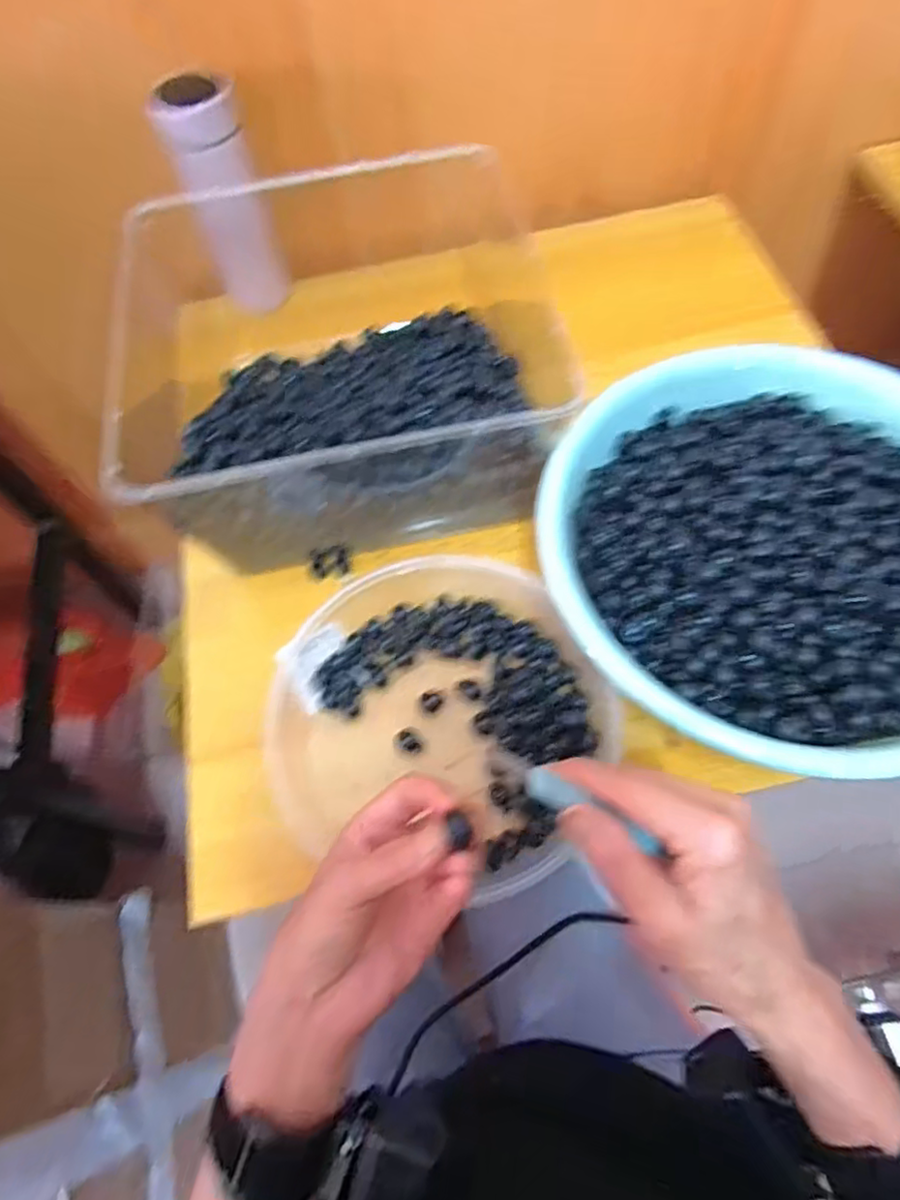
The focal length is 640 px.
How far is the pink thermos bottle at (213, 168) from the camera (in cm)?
57.2
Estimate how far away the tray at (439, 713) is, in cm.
43.3
